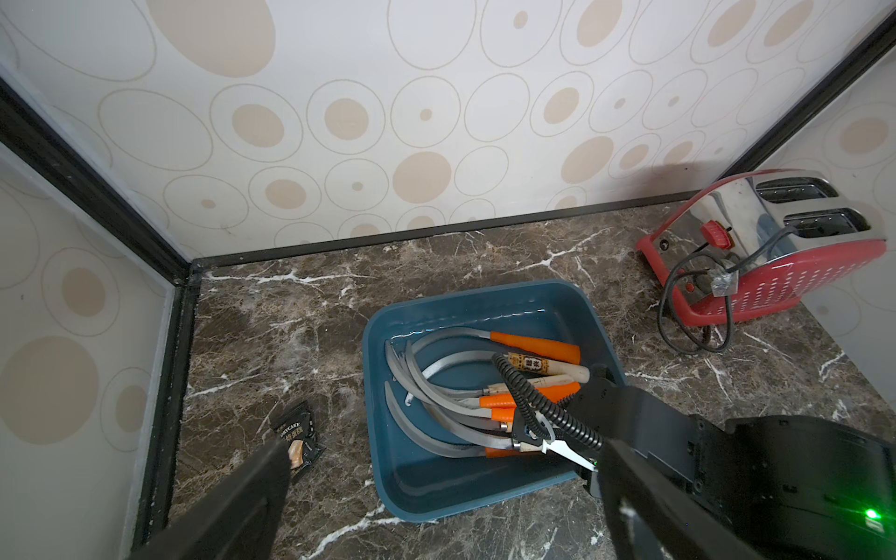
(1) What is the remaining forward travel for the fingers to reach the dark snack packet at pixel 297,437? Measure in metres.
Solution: Around 0.211 m
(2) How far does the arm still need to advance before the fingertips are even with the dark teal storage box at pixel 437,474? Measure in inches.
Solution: Around 7.7 in
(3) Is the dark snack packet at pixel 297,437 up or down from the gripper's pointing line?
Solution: Down
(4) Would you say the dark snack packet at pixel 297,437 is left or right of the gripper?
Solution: Left
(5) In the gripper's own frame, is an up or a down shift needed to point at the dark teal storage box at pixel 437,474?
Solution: Down
